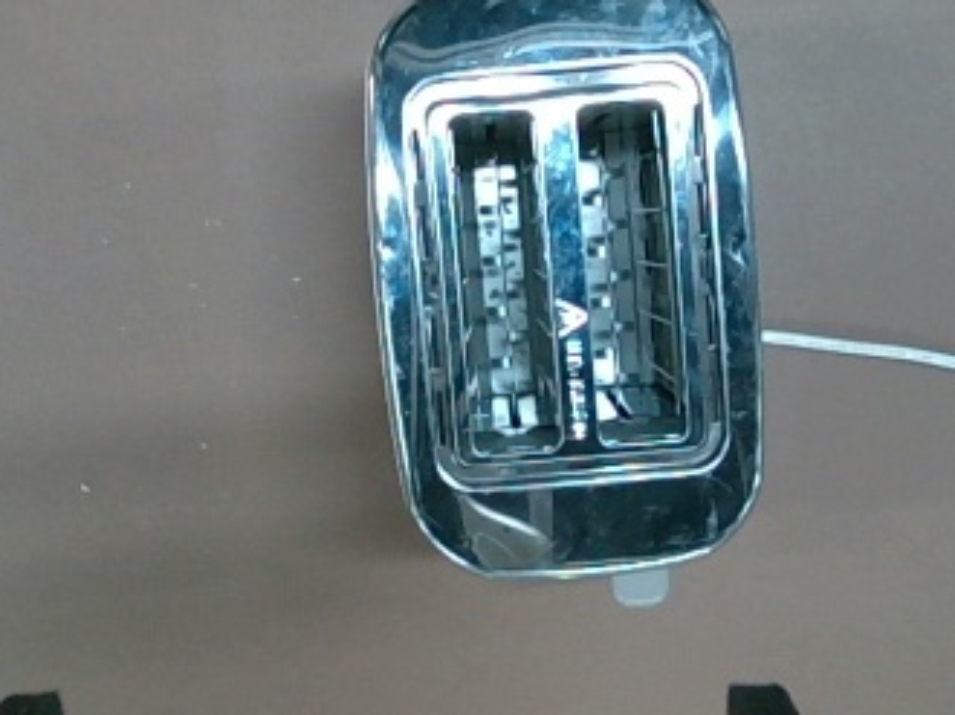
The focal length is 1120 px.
Find the toaster and give the pixel.
(x=565, y=296)

